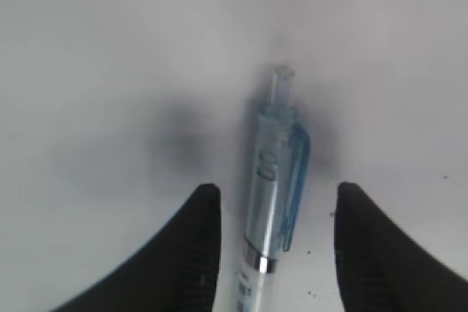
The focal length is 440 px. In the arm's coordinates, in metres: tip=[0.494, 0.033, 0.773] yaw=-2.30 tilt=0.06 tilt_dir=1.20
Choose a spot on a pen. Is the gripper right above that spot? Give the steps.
Pen: at (282, 151)
Spot straight below the gripper: (279, 202)
Error right in the picture ≈ 0.001 m
Error up in the picture ≈ 0.017 m
Picture right, in the arm's axes = (cos(yaw), sin(yaw)) = (cos(-2.30), sin(-2.30)) = (-0.666, -0.746)
Picture up, in the arm's axes = (-sin(yaw), cos(yaw)) = (0.746, -0.666)
Move = error right × picture right + error up × picture up = 0.001 × (-0.666, -0.746) + 0.017 × (0.746, -0.666) = (0.012, -0.012) m
Target = tip + move = (0.494, 0.033) + (0.012, -0.012) = (0.506, 0.021) m
Length of the move = √(0.012² + (-0.012)²) = 0.017 m
Lined up (within 0.02 m)? 0.017 < 0.02, so yes
